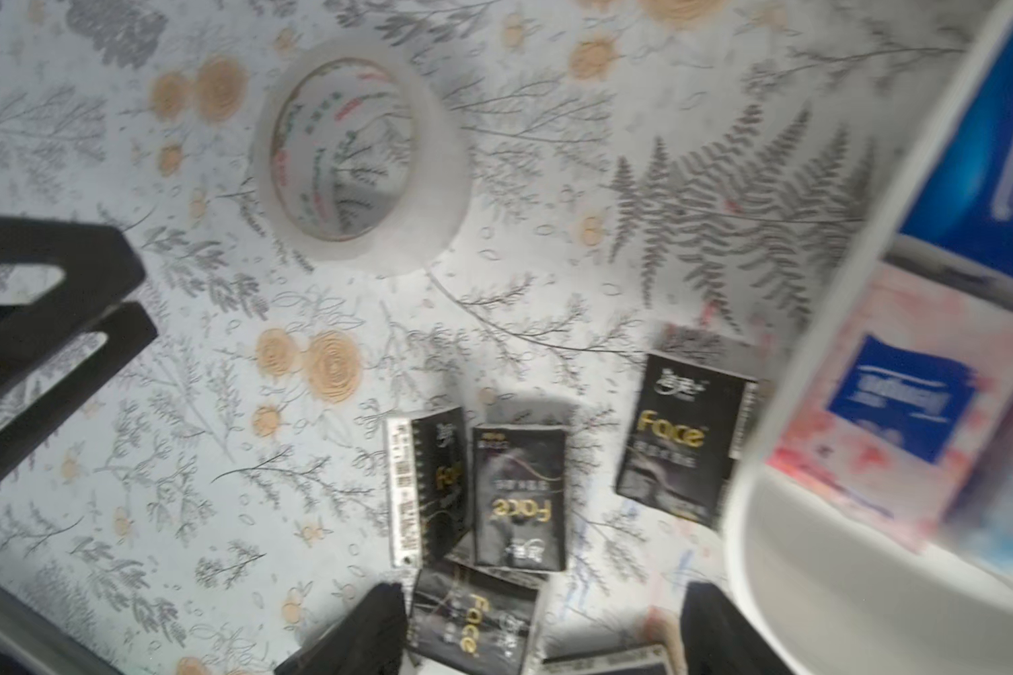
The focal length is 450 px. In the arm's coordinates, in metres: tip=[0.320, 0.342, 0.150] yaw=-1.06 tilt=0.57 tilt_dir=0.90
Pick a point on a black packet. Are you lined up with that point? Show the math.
Black packet: pixel (520, 522)
Going straight down, the gripper lands at: (609, 475)
Error right in the picture ≈ -0.040 m
Error up in the picture ≈ -0.018 m
Picture right, in the arm's axes = (cos(yaw), sin(yaw)) = (cos(-1.06), sin(-1.06)) = (0.489, -0.872)
Picture up, in the arm's axes = (-sin(yaw), cos(yaw)) = (0.872, 0.489)
Move = error right × picture right + error up × picture up = -0.040 × (0.489, -0.872) + (-0.018) × (0.872, 0.489) = (-0.035, 0.026) m
New position = tip + move = (0.320, 0.342) + (-0.035, 0.026) = (0.285, 0.368) m
Length of the move = √((-0.035)² + 0.026²) = 0.044 m
Lined up (within 0.02 m)? 0.044 ≥ 0.02, so no
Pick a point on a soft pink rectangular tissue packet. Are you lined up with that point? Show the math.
Soft pink rectangular tissue packet: pixel (896, 491)
Going straight down, the gripper lands at: (609, 475)
Error right in the picture ≈ 0.094 m
Error up in the picture ≈ 0.013 m (measured parallel to the ground, though from here the point appears below the landing spot)
Picture right, in the arm's axes = (cos(yaw), sin(yaw)) = (cos(-1.06), sin(-1.06)) = (0.489, -0.872)
Picture up, in the arm's axes = (-sin(yaw), cos(yaw)) = (0.872, 0.489)
Move = error right × picture right + error up × picture up = 0.094 × (0.489, -0.872) + 0.013 × (0.872, 0.489) = (0.057, -0.076) m
New position = tip + move = (0.320, 0.342) + (0.057, -0.076) = (0.377, 0.266) m
Length of the move = √(0.057² + (-0.076)²) = 0.095 m
Lined up (within 0.02 m)? 0.095 ≥ 0.02, so no
